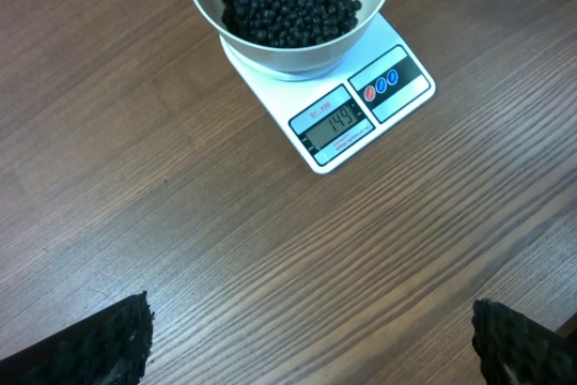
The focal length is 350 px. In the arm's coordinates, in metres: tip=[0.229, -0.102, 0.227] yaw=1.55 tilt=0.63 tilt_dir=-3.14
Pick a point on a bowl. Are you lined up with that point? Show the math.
Bowl: pixel (317, 57)
Spot straight below the gripper: (323, 273)
Gap right in the picture ≈ -0.006 m
Gap up in the picture ≈ 0.171 m
Picture right, in the arm's axes = (cos(yaw), sin(yaw)) = (cos(1.55), sin(1.55)) = (0.021, 1.000)
Picture up, in the arm's axes = (-sin(yaw), cos(yaw)) = (-1.000, 0.021)
Move = gap right * picture right + gap up * picture up = -0.006 * (0.021, 1.000) + 0.171 * (-1.000, 0.021) = (-0.171, -0.002) m
Target = tip + move = (0.229, -0.102) + (-0.171, -0.002) = (0.058, -0.104) m
Distance to move = sqrt((-0.171)^2 + (-0.002)^2) = 0.171 m
Lined up (within 0.02 m)? 0.171 >= 0.02, so no
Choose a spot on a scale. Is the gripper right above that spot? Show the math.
Scale: pixel (337, 105)
Spot straight below the gripper: (323, 273)
Gap right in the picture ≈ 0.012 m
Gap up in the picture ≈ 0.159 m
Picture right, in the arm's axes = (cos(yaw), sin(yaw)) = (cos(1.55), sin(1.55)) = (0.021, 1.000)
Picture up, in the arm's axes = (-sin(yaw), cos(yaw)) = (-1.000, 0.021)
Move = gap right * picture right + gap up * picture up = 0.012 * (0.021, 1.000) + 0.159 * (-1.000, 0.021) = (-0.159, 0.015) m
Target = tip + move = (0.229, -0.102) + (-0.159, 0.015) = (0.070, -0.087) m
Distance to move = sqrt((-0.159)^2 + 0.015^2) = 0.160 m
Lined up (within 0.02 m)? 0.160 >= 0.02, so no
